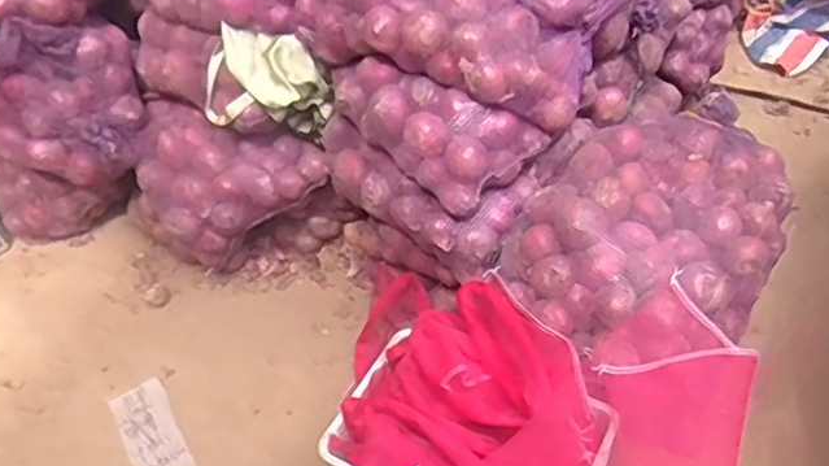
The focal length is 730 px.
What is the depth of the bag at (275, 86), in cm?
169.9
